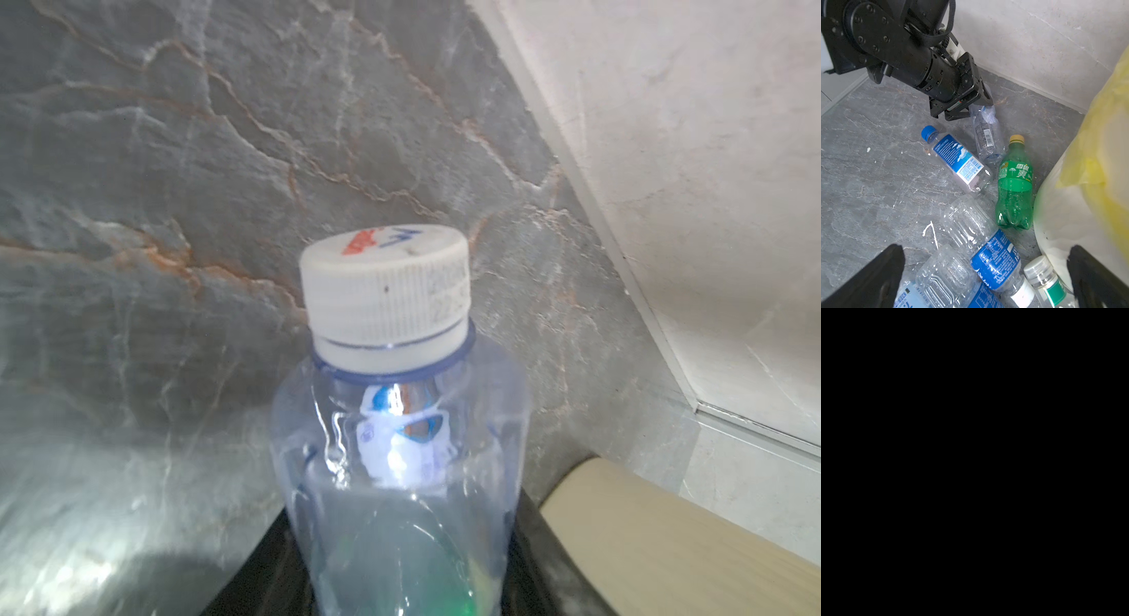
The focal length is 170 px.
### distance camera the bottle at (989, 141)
Around 31.6cm.

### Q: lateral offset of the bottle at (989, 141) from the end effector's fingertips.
My estimate is 0.8cm right.

